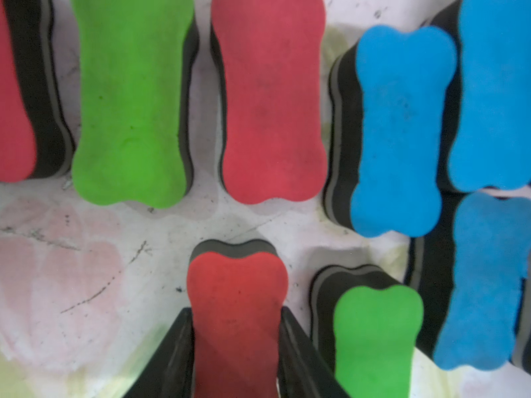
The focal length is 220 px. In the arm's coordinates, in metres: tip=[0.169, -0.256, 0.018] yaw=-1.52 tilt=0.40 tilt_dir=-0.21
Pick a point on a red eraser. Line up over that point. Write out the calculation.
Red eraser: pixel (236, 293)
Spot straight below the gripper: (235, 320)
Gap right in the image ~ 0.000 m
Gap up in the image ~ 0.018 m
Image right, in the arm's axes = (cos(yaw), sin(yaw)) = (cos(-1.52), sin(-1.52)) = (0.051, -0.999)
Image up, in the arm's axes = (-sin(yaw), cos(yaw)) = (0.999, 0.051)
Move = gap right * image right + gap up * image up = 0.000 * (0.051, -0.999) + 0.018 * (0.999, 0.051) = (0.018, 0.001) m
Goal = tip + move = (0.169, -0.256) + (0.018, 0.001) = (0.187, -0.255) m
Length of the move = sqrt(0.018**2 + 0.001**2) = 0.018 m
Lined up to begin with (within 0.02 m)? 0.018 < 0.02, so yes
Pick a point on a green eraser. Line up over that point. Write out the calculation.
Green eraser: pixel (376, 337)
Spot straight below the gripper: (235, 320)
Gap right in the image ~ 0.057 m
Gap up in the image ~ -0.005 m
Image right, in the arm's axes = (cos(yaw), sin(yaw)) = (cos(-1.52), sin(-1.52)) = (0.051, -0.999)
Image up, in the arm's axes = (-sin(yaw), cos(yaw)) = (0.999, 0.051)
Move = gap right * image right + gap up * image up = 0.057 * (0.051, -0.999) + (-0.005) * (0.999, 0.051) = (-0.002, -0.057) m
Goal = tip + move = (0.169, -0.256) + (-0.002, -0.057) = (0.167, -0.313) m
Length of the move = sqrt((-0.002)**2 + (-0.057)**2) = 0.057 m
Lined up to begin with (within 0.02 m)? 0.057 >= 0.02, so no
